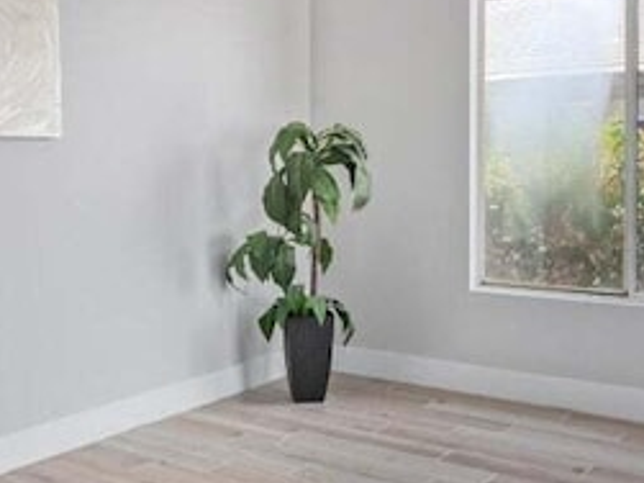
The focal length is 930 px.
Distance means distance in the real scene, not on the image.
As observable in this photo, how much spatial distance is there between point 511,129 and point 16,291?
8.27 feet

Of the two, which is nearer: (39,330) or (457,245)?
(39,330)

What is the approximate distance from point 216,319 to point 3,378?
1.25m

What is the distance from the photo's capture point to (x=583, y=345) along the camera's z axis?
453cm

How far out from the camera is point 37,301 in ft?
12.4

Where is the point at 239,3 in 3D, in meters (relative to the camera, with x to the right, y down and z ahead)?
(-0.42, -1.22, 4.67)

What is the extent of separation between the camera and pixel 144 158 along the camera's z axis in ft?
13.8

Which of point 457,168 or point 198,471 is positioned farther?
point 457,168

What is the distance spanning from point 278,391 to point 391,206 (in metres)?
1.13

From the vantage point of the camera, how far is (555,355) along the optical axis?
15.1 feet

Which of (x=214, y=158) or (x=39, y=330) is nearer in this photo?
(x=39, y=330)

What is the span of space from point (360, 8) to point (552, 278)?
1.75 meters

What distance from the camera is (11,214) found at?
364 cm

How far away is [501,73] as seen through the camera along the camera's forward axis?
4725mm

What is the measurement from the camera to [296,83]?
511 cm

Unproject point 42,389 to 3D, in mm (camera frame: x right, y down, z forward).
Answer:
(-1125, 583, 3849)

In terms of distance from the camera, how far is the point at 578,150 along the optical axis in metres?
4.55

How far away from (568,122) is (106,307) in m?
2.36

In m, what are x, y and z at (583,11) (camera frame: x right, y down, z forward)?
(1.28, -1.12, 4.44)

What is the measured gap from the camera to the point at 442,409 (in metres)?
4.54

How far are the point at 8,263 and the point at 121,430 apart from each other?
3.18ft
